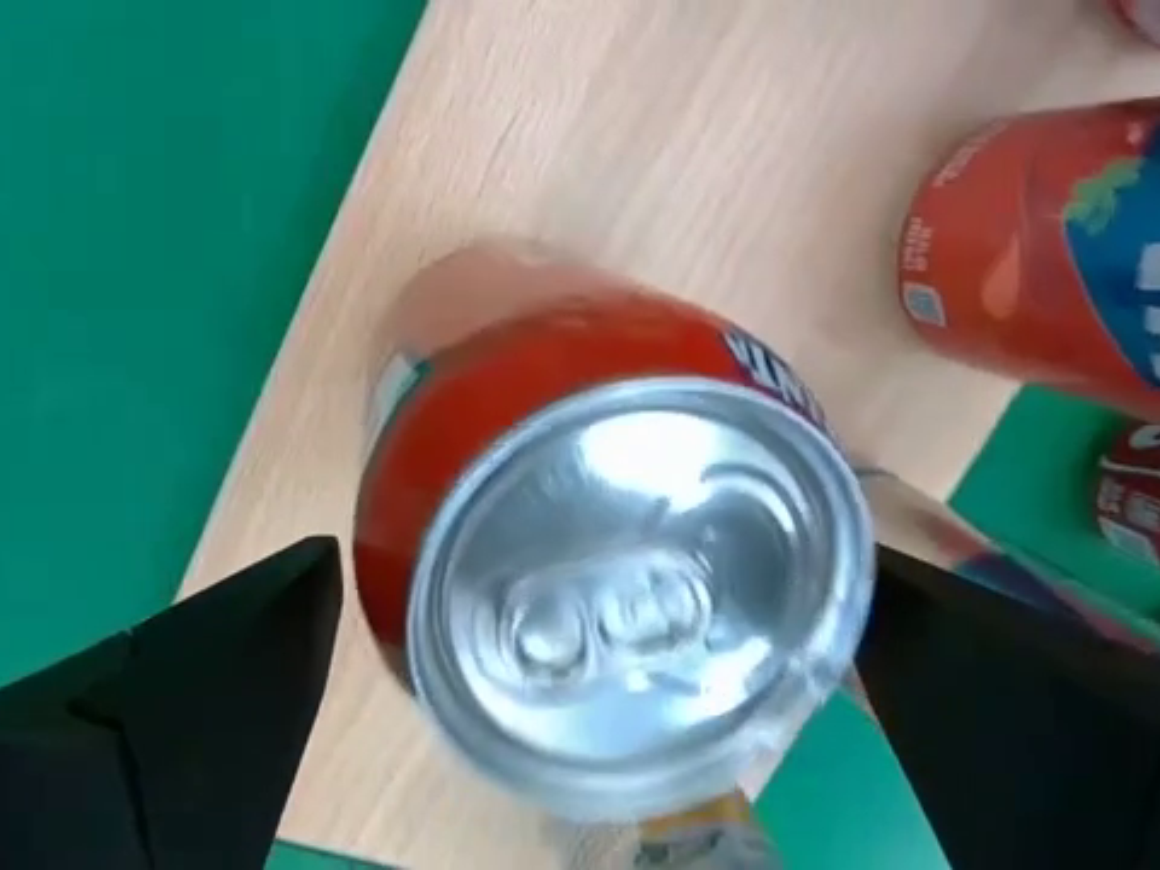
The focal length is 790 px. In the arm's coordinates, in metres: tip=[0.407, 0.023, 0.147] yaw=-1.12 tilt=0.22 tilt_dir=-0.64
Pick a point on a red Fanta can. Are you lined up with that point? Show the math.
Red Fanta can: at (1095, 245)
Going straight down, the gripper lands at: (597, 574)
Error right in the image ≈ 0.105 m
Error up in the image ≈ 0.044 m
Image right, in the arm's axes = (cos(yaw), sin(yaw)) = (cos(-1.12), sin(-1.12)) = (0.436, -0.900)
Image up, in the arm's axes = (-sin(yaw), cos(yaw)) = (0.900, 0.436)
Move = error right * image right + error up * image up = 0.105 * (0.436, -0.900) + 0.044 * (0.900, 0.436) = (0.085, -0.075) m
New position = tip + move = (0.407, 0.023) + (0.085, -0.075) = (0.492, -0.052) m
Length of the move = sqrt(0.085^2 + (-0.075)^2) = 0.113 m
Lined up (within 0.02 m)? 0.113 >= 0.02, so no
